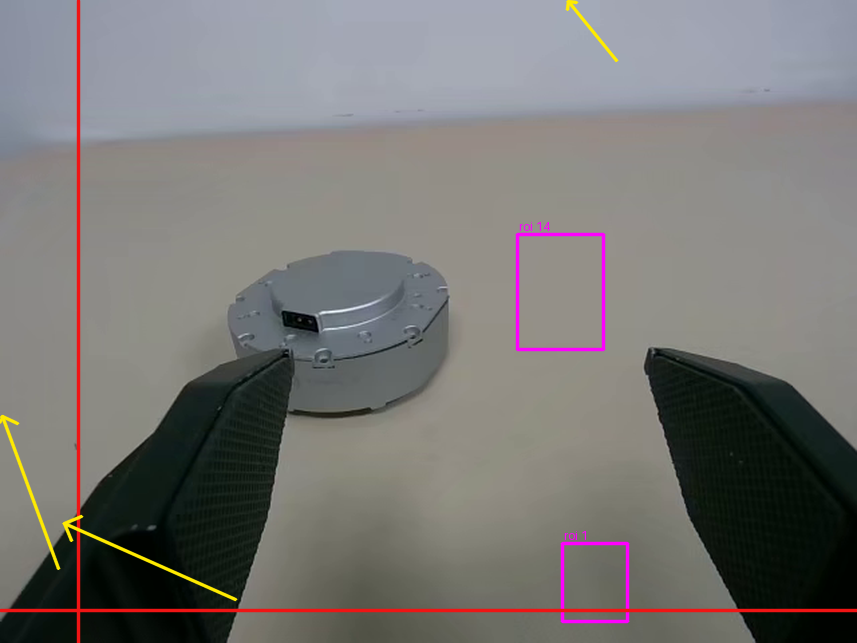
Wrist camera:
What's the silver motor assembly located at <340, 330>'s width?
0.086 m

